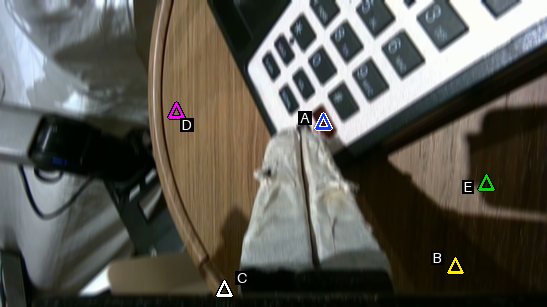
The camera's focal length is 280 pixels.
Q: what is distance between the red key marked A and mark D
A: 19.2 centimeters.
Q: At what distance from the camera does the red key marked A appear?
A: 13.2 centimeters.
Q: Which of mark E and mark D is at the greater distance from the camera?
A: Mark D.
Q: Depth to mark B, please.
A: 13.4 centimeters.
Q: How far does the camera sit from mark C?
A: 24.0 centimeters.
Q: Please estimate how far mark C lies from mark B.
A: 18.1 centimeters.
